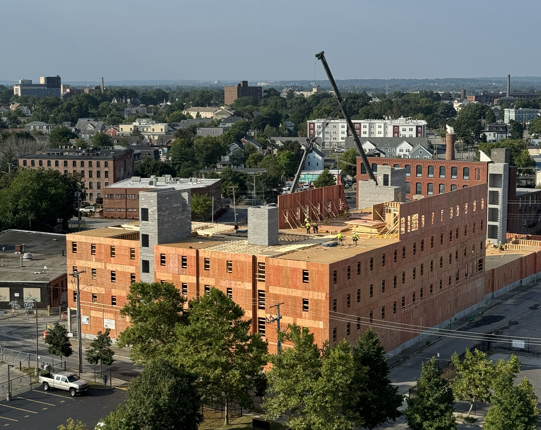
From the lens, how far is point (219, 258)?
63719 mm

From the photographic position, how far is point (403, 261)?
67750 mm

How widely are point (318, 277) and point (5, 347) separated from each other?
3081 centimetres

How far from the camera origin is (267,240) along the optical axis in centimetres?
6612

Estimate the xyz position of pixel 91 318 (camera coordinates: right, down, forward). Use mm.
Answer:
(-16144, 9352, 73375)

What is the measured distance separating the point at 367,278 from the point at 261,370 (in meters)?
11.6

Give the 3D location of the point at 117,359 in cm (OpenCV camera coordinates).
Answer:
(-1283, 1219, 6856)

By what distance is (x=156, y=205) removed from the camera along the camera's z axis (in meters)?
67.2

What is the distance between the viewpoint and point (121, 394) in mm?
59969

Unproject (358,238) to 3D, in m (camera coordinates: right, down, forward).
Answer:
(7.52, 1.99, 69.31)

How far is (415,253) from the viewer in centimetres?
6956

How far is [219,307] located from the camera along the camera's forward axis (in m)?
53.5

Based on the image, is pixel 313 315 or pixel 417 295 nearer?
pixel 313 315

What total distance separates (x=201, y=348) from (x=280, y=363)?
5.95 metres

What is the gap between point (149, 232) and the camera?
223 feet

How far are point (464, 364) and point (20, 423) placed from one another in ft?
100.0

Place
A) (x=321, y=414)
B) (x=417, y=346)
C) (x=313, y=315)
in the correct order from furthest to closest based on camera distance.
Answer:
(x=417, y=346) → (x=313, y=315) → (x=321, y=414)

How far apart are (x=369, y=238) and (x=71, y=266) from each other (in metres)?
26.9

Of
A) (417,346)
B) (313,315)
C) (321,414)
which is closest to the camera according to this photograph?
(321,414)

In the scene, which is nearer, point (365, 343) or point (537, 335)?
point (365, 343)

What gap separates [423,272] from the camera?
234 ft

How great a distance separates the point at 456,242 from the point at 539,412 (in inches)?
1145

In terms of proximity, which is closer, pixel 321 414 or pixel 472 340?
pixel 321 414
